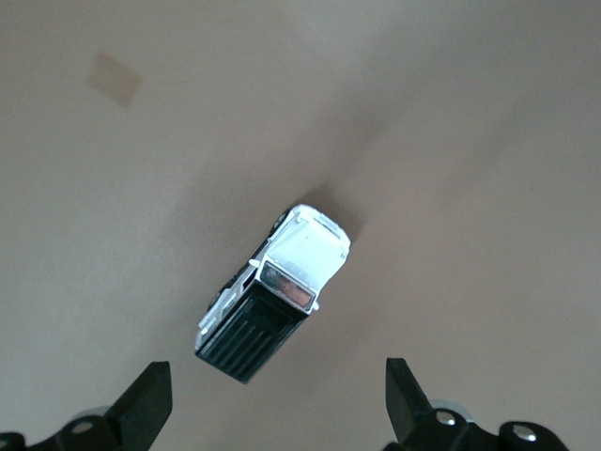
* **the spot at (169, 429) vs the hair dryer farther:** No hair dryer in view
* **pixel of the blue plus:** Not in this picture
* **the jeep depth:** 23.5 cm
